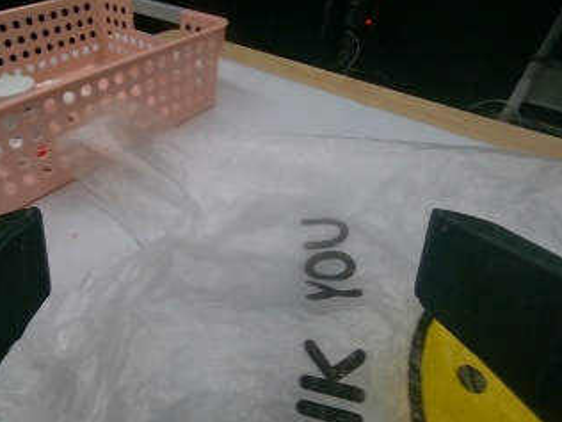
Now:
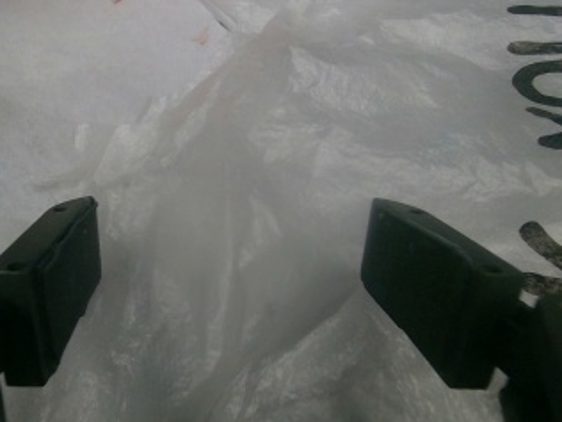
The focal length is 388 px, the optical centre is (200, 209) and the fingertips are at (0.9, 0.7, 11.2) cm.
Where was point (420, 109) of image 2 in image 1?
[249, 286]
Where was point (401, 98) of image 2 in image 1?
[238, 280]
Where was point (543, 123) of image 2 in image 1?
[311, 288]
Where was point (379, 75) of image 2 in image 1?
[226, 267]
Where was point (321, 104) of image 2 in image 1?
[188, 284]
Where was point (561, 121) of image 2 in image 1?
[321, 287]
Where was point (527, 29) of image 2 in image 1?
[312, 234]
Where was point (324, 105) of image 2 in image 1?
[190, 285]
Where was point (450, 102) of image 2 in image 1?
[266, 281]
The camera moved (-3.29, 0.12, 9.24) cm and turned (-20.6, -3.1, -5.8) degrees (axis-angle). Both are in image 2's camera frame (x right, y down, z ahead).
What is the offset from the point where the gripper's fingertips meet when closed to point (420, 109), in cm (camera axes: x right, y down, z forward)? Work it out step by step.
Match in image 1: (249, 286)
Lens distortion: small
With the camera's turn undone = (249, 286) rotated by (20.6, 3.1, 5.8) degrees = (269, 151)
Shift in x = 269 - 420 = -151 px
Pixels from centre = 269 - 200 = 69 px
Depth = (focal length * move right - pixels from centre * move ahead) / shift = (388 * (-3.29) - 69 * 9.24) / (-151) = (-1276.52 - 637.56) / (-151) = -1914.08 / (-151) = 12.7 cm
Right of the camera = (x - centre x) * depth / focal length = (420 - 200) * 12.7 / 388 = 7.2 cm
Down from the camera = (y - centre y) * depth / focal length = (109 - 209) * 12.7 / 388 = -3.3 cm
Offset = (right, down, depth) - fingertips = (7.2, -3.3, 12.7) - (0.9, 0.7, 11.2) = (6.3, -4.0, 1.5) cm
Between the fingers? no
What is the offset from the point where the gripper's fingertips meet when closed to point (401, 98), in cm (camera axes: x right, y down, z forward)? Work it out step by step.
Match in image 1: (238, 280)
Lens distortion: small
With the camera's turn undone = (238, 280) rotated by (20.6, 3.1, 5.8) degrees = (259, 144)
Shift in x = 259 - 401 = -142 px
Pixels from centre = 259 - 200 = 59 px
Depth = (focal length * move right - pixels from centre * move ahead) / shift = (388 * (-3.29) - 59 * 9.24) / (-142) = (-1276.52 - 545.16) / (-142) = -1821.68 / (-142) = 12.8 cm
Right of the camera = (x - centre x) * depth / focal length = (401 - 200) * 12.8 / 388 = 6.6 cm
Down from the camera = (y - centre y) * depth / focal length = (98 - 209) * 12.8 / 388 = -3.7 cm
Offset = (right, down, depth) - fingertips = (6.6, -3.7, 12.8) - (0.9, 0.7, 11.2) = (5.7, -4.4, 1.6) cm
Between the fingers? no
